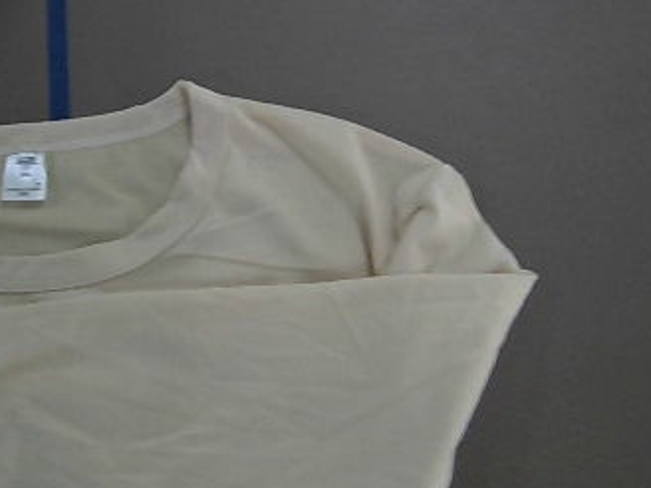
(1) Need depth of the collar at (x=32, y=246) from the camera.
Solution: 42.7 centimetres.
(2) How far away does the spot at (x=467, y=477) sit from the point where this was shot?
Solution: 41.5 centimetres.
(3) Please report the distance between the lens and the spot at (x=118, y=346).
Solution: 41.8 centimetres.
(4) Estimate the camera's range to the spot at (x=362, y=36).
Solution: 45.4 centimetres.
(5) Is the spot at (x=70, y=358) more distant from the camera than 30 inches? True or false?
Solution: False.
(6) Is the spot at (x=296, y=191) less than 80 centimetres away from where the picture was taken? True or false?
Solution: True.
